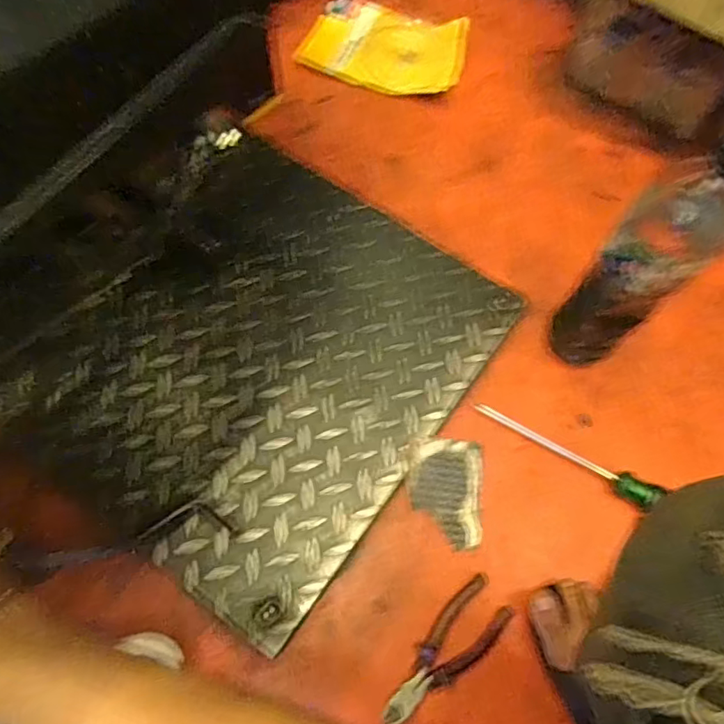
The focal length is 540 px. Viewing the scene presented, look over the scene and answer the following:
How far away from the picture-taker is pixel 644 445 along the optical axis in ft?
2.01

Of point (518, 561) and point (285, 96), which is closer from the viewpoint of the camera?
point (518, 561)

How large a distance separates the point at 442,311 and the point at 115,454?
1.354ft

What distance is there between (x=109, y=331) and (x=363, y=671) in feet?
1.55

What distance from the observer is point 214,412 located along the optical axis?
2.018 ft

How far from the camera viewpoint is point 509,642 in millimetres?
523

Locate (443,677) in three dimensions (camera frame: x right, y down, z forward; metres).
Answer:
(0.078, 0.298, 0.501)

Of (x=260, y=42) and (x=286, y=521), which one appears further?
(x=260, y=42)

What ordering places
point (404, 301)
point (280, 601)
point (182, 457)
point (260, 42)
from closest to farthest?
point (280, 601), point (182, 457), point (404, 301), point (260, 42)

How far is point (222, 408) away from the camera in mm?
617

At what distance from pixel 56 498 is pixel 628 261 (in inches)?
23.85

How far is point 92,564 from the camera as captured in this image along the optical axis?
1.730 ft

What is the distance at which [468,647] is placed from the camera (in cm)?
51.2

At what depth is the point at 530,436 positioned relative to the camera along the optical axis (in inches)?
23.95

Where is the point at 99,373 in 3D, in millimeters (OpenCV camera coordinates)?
(-306, 14, 630)

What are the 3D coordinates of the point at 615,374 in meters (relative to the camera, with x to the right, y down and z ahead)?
(0.302, 0.015, 0.632)

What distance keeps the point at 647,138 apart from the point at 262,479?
777 mm

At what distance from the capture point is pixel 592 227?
0.71 meters

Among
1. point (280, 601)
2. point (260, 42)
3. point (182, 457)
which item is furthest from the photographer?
point (260, 42)

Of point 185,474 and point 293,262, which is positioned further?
point 293,262

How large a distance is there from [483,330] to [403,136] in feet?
1.12

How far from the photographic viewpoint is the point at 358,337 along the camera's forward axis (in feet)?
2.16

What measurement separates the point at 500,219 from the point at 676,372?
297 millimetres
